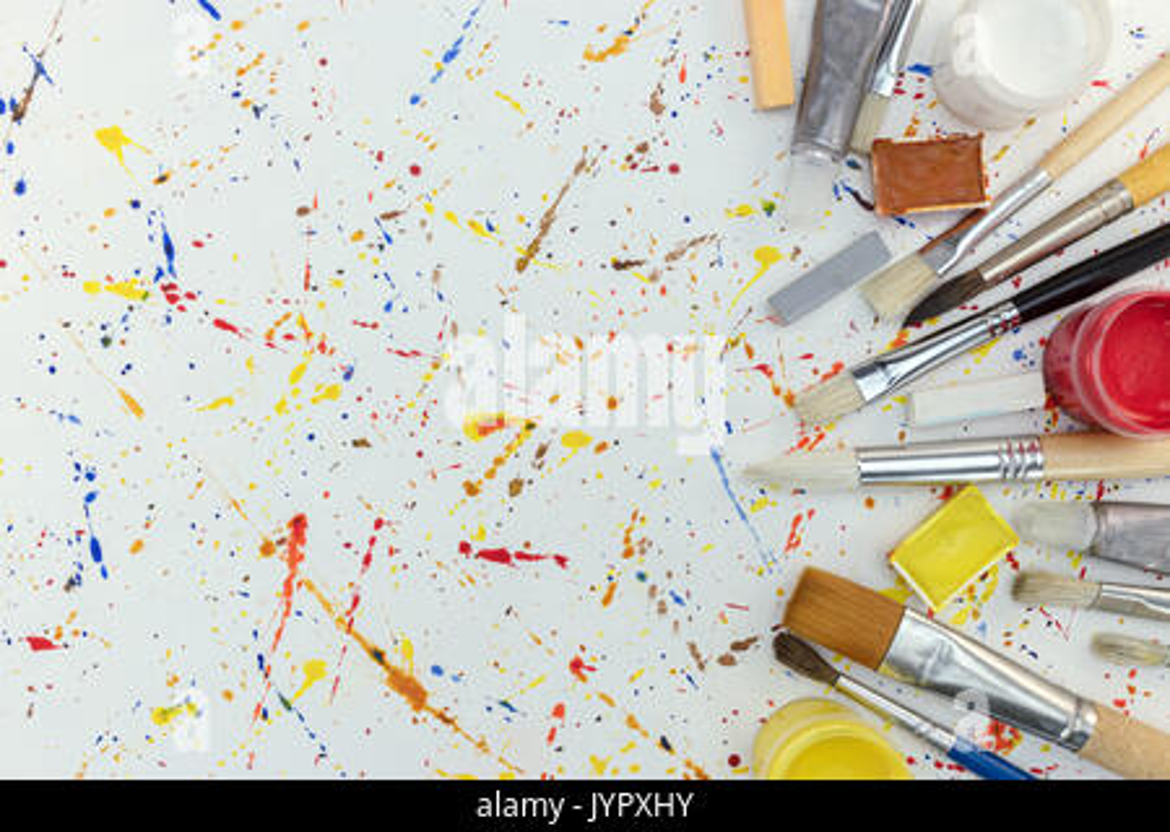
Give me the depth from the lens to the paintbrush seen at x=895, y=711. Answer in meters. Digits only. 0.352
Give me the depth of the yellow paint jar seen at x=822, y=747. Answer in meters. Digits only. 0.343
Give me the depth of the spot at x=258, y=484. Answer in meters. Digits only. 0.362
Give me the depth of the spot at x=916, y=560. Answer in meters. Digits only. 0.353
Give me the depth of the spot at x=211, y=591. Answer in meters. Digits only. 0.362
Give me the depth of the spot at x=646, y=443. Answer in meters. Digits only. 0.360
